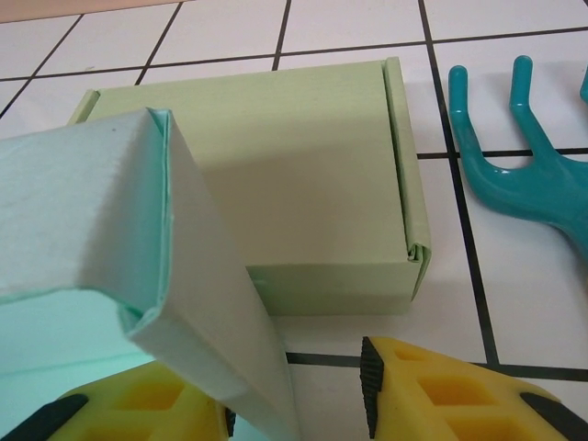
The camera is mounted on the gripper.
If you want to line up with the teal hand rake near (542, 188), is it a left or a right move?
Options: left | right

right

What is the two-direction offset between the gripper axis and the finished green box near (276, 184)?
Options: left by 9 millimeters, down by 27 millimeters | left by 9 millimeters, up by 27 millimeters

left by 9 millimeters, up by 27 millimeters

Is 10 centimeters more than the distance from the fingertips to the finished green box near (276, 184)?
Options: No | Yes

Yes

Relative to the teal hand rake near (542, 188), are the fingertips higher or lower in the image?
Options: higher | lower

lower

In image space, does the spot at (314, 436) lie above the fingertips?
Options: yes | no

no

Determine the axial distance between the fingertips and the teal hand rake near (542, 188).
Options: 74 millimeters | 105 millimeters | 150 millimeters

74 millimeters

